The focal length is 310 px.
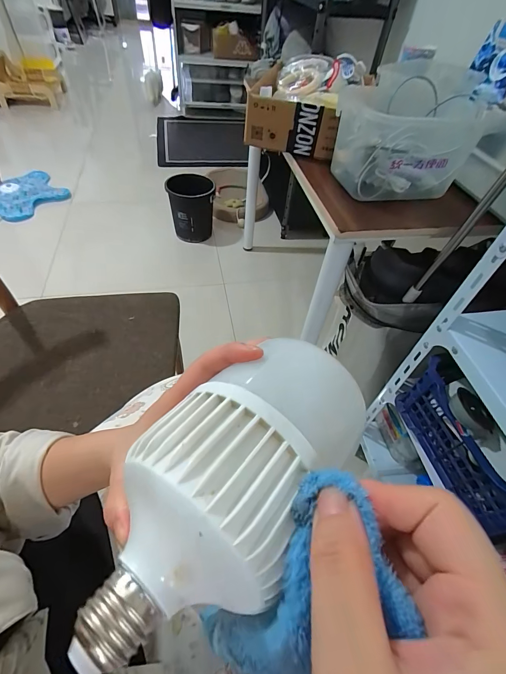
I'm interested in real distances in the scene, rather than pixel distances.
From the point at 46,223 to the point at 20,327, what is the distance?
1.181 metres

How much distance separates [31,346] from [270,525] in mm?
753

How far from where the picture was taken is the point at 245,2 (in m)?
1.965

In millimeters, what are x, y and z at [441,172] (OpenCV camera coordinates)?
(353, -309, 579)

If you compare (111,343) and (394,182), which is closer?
(394,182)

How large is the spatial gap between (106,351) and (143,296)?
177mm

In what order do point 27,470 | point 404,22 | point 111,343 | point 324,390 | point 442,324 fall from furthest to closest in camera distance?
point 404,22
point 111,343
point 442,324
point 27,470
point 324,390

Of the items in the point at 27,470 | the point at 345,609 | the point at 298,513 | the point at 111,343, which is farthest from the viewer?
the point at 111,343

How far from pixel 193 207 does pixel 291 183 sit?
0.486 metres

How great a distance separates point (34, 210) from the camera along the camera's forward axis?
1.579 metres

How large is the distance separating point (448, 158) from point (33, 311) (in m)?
0.939

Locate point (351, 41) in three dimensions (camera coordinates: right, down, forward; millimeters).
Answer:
(350, -1051, 1099)

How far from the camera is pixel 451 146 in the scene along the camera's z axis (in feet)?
1.765

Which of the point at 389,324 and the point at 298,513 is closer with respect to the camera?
the point at 298,513

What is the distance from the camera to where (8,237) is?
1.538m

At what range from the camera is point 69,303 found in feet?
2.525

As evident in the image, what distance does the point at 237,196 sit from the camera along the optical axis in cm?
181.1

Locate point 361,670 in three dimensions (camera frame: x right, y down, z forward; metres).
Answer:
(0.029, 0.088, 0.081)

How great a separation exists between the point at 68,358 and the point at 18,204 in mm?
1372

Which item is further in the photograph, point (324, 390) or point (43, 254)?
point (43, 254)

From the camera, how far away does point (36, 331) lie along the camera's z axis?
705 millimetres

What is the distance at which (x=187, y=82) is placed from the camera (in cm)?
224.5

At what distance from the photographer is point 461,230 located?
556 mm
